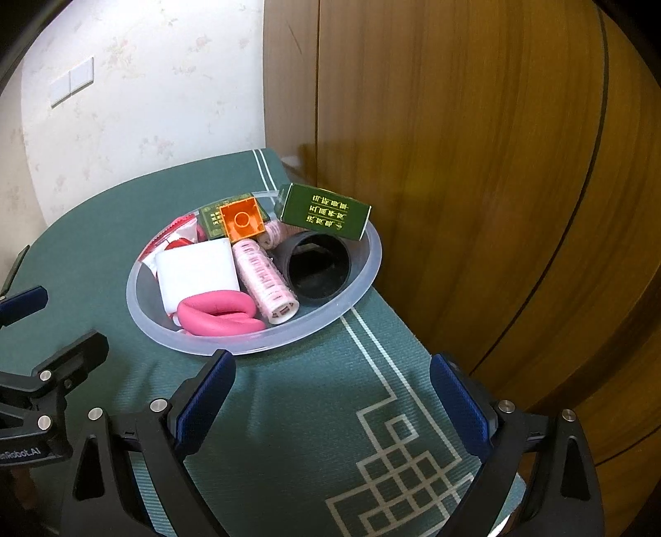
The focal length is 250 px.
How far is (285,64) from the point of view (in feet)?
1.152

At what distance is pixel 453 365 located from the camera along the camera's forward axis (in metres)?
0.093

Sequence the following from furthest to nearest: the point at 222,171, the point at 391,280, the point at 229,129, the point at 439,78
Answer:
the point at 229,129, the point at 222,171, the point at 391,280, the point at 439,78

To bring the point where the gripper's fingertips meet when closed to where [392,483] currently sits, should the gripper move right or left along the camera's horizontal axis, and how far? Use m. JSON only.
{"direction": "right", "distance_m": 0.031}

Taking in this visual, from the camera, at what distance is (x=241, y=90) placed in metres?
0.529

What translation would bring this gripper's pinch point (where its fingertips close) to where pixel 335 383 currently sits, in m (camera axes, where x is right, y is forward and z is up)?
(0.002, 0.016, -0.026)

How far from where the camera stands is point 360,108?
221mm

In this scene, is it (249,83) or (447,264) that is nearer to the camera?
(447,264)

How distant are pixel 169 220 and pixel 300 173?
24.5cm

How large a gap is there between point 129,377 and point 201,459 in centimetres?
9.9

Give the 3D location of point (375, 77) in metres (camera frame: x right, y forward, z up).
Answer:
(0.042, 0.180, 0.189)

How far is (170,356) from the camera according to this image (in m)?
0.162

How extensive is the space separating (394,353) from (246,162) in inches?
15.72

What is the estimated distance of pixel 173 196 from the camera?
1.129ft

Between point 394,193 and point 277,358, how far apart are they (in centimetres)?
17.4

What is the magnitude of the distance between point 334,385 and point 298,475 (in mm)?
59

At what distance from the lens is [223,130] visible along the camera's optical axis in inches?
23.01

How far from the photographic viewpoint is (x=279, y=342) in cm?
13.0

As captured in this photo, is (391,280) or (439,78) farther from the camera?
(391,280)

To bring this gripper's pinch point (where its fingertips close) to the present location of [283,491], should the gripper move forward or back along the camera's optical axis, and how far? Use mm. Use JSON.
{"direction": "back", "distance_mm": 34}

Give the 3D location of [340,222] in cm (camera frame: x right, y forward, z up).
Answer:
(0.7, 18.8, 4.3)

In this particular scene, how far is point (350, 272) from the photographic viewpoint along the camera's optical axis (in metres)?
0.208

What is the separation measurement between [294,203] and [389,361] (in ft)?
0.413

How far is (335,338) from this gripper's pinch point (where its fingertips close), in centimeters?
4.1

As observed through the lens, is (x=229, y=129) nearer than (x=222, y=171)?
No

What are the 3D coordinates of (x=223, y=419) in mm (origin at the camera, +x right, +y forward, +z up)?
(-62, 123, -82)

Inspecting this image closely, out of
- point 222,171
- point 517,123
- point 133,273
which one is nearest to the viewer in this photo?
point 517,123
